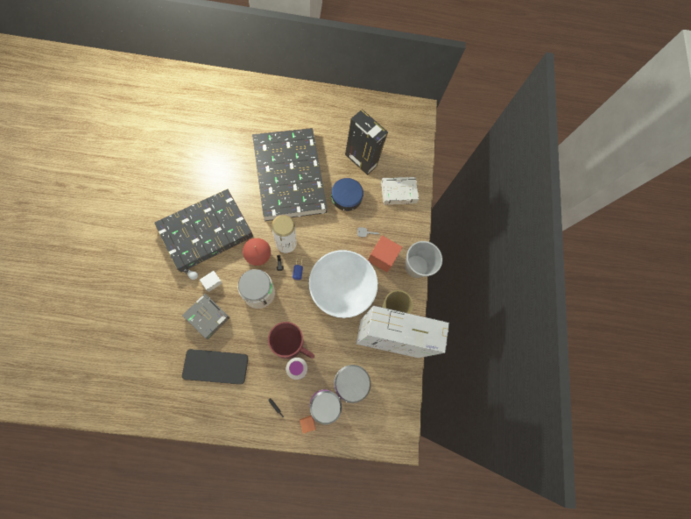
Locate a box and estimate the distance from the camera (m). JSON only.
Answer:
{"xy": [402, 333], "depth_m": 0.814}

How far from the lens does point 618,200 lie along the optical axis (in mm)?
2129

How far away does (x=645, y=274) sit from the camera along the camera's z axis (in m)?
2.022

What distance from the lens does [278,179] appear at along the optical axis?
42.34 inches

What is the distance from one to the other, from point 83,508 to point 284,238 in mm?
1431

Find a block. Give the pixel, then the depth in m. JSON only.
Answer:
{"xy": [210, 281], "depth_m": 0.989}

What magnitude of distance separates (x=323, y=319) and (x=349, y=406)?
21.2 cm

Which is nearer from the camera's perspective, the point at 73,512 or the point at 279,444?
the point at 279,444

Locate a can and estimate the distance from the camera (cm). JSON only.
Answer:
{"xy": [284, 233], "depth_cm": 92.7}

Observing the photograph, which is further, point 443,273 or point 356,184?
point 443,273

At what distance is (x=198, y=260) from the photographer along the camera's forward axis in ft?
3.302

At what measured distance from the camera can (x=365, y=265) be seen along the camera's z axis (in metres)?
1.018

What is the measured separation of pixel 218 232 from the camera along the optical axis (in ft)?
3.339

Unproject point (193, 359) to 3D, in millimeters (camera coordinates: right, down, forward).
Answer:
(-355, 234, 953)

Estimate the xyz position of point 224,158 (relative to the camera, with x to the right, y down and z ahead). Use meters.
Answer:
(-0.330, -0.276, 1.113)

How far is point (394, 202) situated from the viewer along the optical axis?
110.3cm

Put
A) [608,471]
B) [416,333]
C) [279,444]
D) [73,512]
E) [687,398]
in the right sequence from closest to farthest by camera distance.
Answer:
[416,333]
[279,444]
[73,512]
[608,471]
[687,398]

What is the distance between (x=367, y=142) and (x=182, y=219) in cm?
49.8

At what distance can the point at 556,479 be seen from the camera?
78.0cm

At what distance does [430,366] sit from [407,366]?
73.8 centimetres
